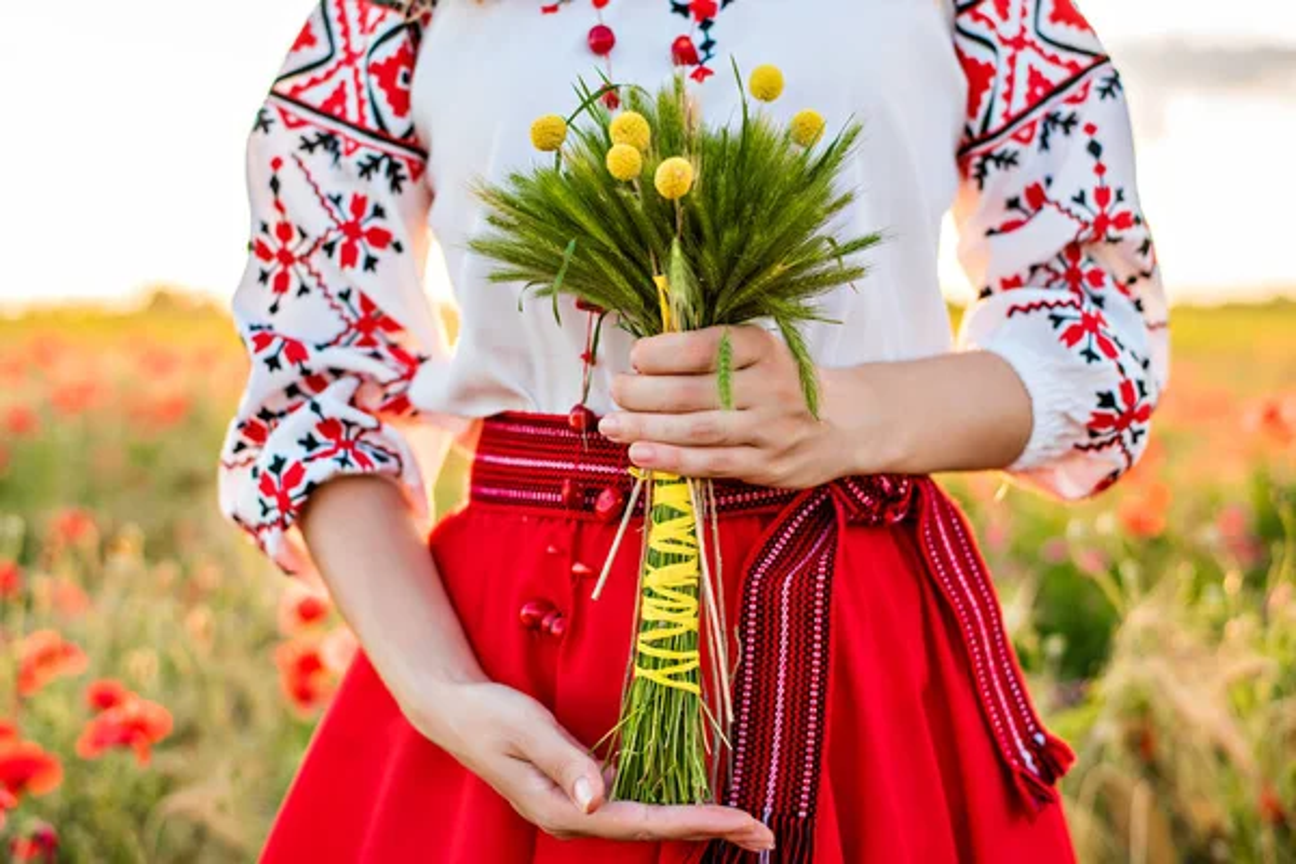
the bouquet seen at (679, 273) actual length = 360 mm
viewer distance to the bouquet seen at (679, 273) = 1065 mm
